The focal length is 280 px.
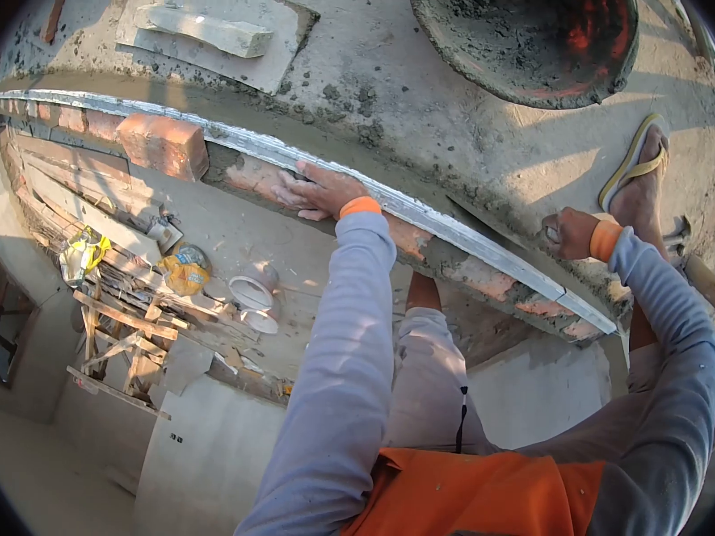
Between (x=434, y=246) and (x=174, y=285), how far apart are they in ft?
4.048

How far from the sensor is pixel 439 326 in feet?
2.240

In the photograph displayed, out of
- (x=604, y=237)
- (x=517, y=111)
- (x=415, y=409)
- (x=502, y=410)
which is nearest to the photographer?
(x=604, y=237)

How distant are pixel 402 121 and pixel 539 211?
317 mm

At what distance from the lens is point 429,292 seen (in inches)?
33.28

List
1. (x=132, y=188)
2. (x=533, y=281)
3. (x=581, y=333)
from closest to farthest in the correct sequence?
(x=533, y=281) → (x=581, y=333) → (x=132, y=188)

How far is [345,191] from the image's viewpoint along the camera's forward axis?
0.357 m

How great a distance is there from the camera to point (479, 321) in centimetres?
129.0

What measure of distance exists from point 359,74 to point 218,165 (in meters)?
0.280

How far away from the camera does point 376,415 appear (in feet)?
0.756

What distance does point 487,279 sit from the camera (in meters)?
0.511

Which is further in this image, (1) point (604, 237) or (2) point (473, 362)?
(2) point (473, 362)

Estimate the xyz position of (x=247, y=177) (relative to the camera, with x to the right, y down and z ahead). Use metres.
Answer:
(-0.190, -0.157, 0.432)

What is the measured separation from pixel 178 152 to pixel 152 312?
1.817 m

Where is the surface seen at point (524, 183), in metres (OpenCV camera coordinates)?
(0.301, -0.154, 0.416)

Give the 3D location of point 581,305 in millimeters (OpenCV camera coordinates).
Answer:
(526, 87, 482)

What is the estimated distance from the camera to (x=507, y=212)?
46.8 cm

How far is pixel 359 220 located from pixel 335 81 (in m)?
0.233

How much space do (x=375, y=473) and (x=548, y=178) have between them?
53.4cm

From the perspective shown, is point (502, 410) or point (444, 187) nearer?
point (444, 187)

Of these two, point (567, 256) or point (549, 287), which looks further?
point (549, 287)

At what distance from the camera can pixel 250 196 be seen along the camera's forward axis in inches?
18.12

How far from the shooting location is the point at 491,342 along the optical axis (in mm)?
1164
